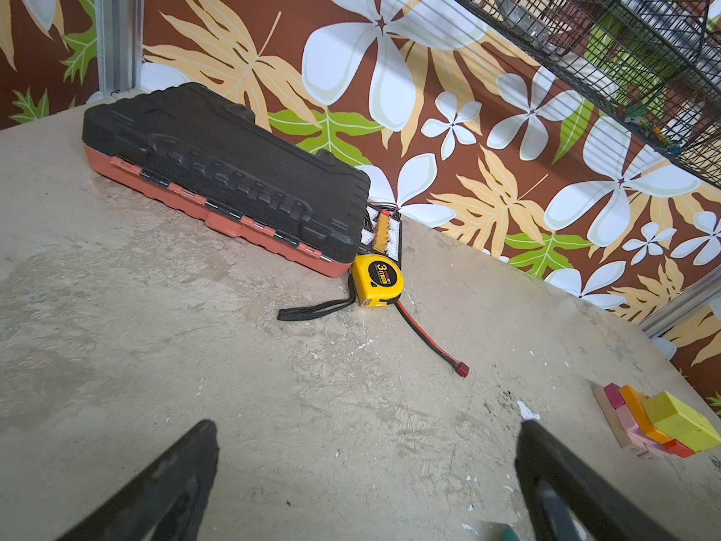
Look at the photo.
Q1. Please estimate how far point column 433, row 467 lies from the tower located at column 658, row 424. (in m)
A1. approx. 0.30 metres

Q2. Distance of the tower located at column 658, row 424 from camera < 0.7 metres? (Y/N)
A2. Y

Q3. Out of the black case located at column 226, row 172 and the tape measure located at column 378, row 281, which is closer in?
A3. the black case

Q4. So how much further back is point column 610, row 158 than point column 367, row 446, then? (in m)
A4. approx. 0.30 metres

